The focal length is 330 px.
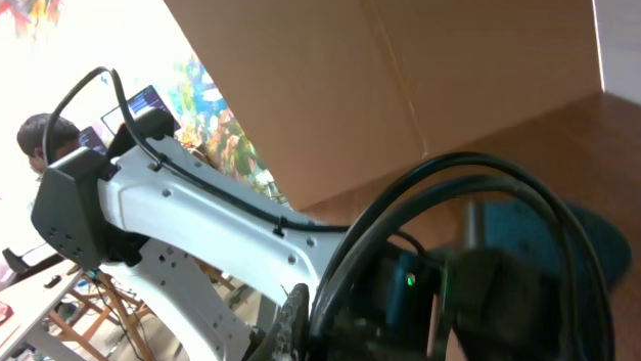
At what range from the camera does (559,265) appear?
6.00 inches

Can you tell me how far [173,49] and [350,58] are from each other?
1.884 metres

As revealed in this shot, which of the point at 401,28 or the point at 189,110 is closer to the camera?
the point at 401,28

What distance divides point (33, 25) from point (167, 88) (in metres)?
0.913

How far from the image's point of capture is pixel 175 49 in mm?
2202

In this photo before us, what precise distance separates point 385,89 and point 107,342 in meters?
2.762

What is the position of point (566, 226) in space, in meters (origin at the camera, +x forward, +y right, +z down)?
(0.162, 0.120, 0.022)

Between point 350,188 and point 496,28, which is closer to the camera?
point 496,28

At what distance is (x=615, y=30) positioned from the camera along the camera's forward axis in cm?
65.9

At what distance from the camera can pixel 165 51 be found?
7.238 ft

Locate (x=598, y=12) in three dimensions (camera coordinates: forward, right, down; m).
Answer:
(0.681, 0.573, -0.346)

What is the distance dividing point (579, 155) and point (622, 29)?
265 millimetres

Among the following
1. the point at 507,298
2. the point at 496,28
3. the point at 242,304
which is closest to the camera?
the point at 507,298

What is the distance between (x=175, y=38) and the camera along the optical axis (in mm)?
2164

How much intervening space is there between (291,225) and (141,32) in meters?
2.453

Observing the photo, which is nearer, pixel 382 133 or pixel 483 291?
pixel 483 291

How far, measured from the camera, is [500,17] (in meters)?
0.705

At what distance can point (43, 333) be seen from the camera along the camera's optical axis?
1.411 metres

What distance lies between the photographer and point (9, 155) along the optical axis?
2604 mm

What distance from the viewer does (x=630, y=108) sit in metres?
0.673

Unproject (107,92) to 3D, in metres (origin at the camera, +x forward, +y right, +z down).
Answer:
(2.345, -1.524, -0.630)

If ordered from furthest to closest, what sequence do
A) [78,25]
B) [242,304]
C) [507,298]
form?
[78,25], [242,304], [507,298]

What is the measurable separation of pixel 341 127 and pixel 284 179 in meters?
0.218
